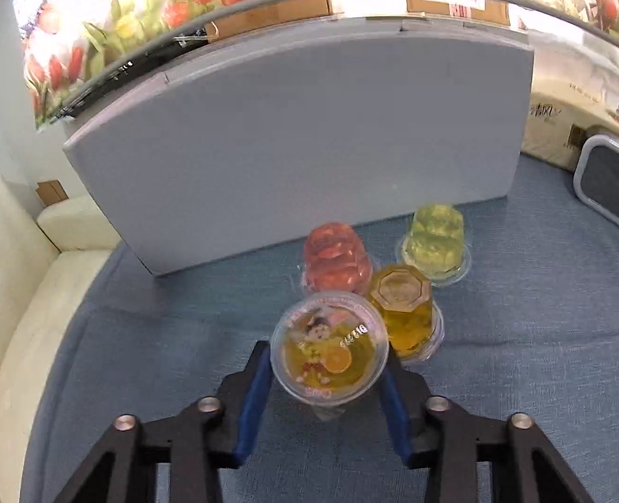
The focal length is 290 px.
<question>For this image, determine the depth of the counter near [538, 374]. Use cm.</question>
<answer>about 10.0 cm</answer>
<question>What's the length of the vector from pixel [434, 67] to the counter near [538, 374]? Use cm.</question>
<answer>about 16.4 cm</answer>
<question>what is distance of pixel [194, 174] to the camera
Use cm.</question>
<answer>about 14.8 cm</answer>
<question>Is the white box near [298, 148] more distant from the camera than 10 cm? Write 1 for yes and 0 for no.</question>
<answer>1</answer>
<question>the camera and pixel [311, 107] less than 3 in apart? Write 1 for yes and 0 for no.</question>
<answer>0</answer>
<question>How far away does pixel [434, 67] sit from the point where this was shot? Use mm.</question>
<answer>about 118 mm</answer>
